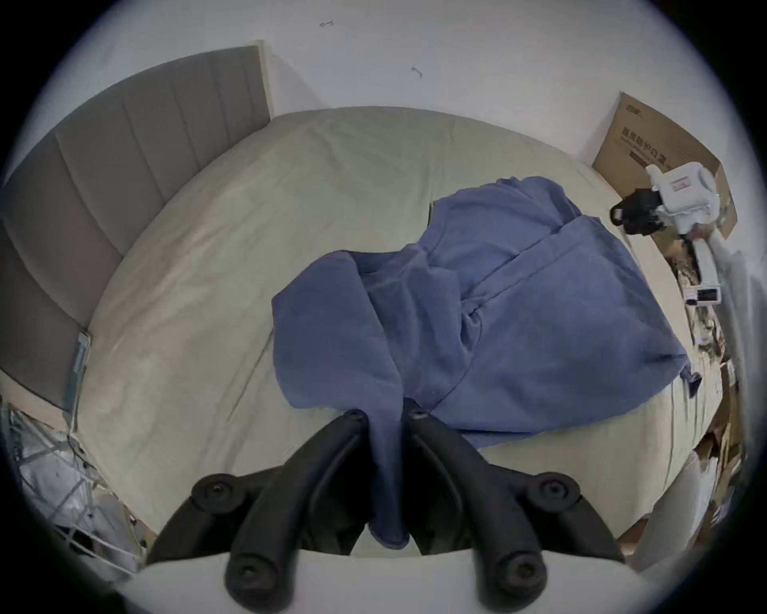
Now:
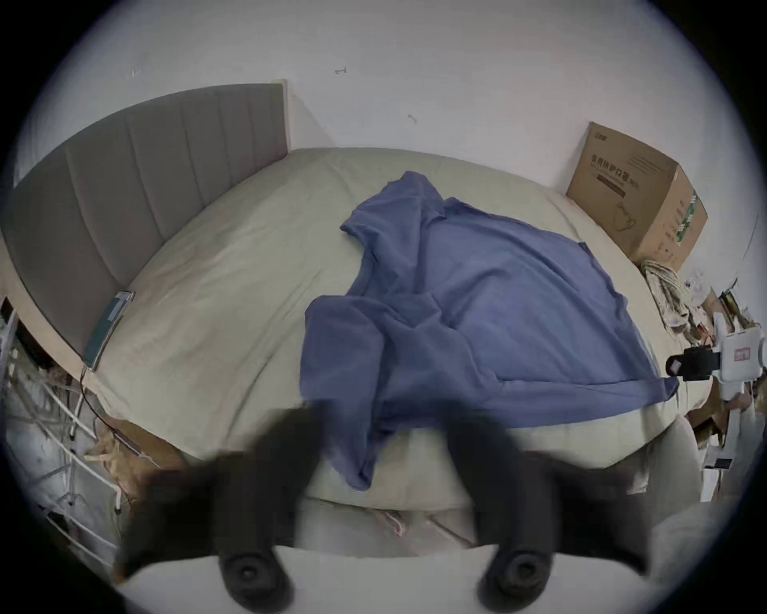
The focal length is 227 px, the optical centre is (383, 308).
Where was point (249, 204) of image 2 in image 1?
[210, 194]
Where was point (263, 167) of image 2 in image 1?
[239, 140]
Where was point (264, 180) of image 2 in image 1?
[235, 157]
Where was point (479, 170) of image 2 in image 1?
[498, 133]
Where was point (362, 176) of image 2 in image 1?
[355, 141]
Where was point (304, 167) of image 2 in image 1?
[284, 136]
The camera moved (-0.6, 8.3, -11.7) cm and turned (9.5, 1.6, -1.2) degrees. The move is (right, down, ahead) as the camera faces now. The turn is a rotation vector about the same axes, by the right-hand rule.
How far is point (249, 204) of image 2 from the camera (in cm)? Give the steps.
In image 1: (210, 194)
Lens distortion: too large to triangulate
Estimated depth ≈ 44.8 cm
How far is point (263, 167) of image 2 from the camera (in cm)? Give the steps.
In image 1: (239, 140)
Lens distortion: too large to triangulate
Estimated depth ≈ 69.1 cm
